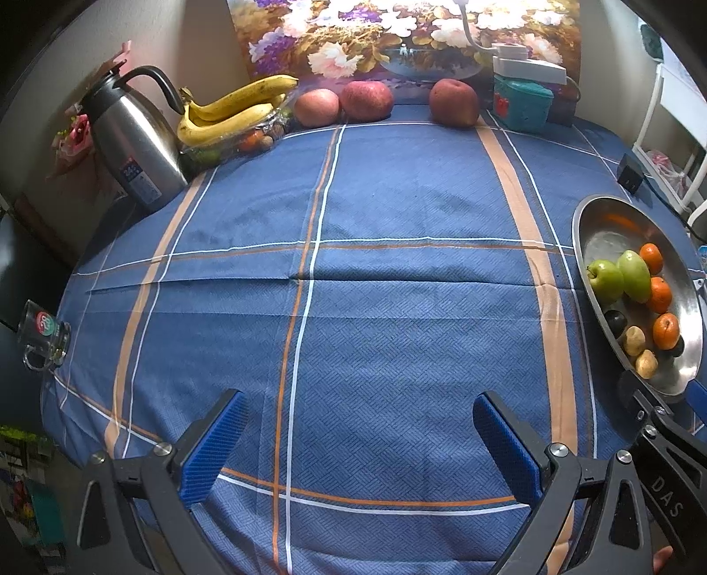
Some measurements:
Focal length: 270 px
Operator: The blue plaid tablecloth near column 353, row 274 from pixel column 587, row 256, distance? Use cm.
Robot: Around 23.5 cm.
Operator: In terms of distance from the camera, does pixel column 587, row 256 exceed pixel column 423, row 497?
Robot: Yes.
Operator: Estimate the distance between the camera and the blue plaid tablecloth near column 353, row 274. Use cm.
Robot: Around 22.4 cm.
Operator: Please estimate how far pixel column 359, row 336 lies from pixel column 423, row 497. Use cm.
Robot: Around 12.5 cm.
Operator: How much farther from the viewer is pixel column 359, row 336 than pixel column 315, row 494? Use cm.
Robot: Around 4.6 cm.
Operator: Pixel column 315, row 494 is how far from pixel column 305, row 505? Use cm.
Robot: Around 1.3 cm.
